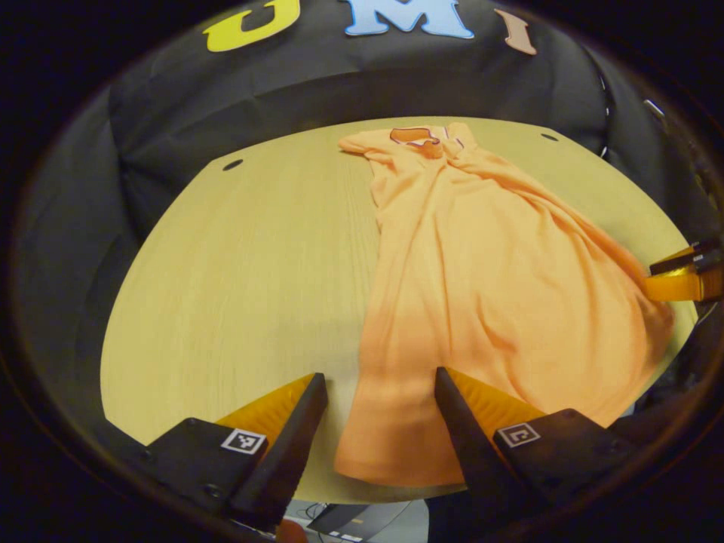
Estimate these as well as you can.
Input: Could you estimate how far the table at <248, 271> is from the camera? Answer in a sentence.
Output: The camera sees the table at <248, 271> at a depth of 23.8 cm.
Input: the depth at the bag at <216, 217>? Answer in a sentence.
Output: I can't spot any bag.
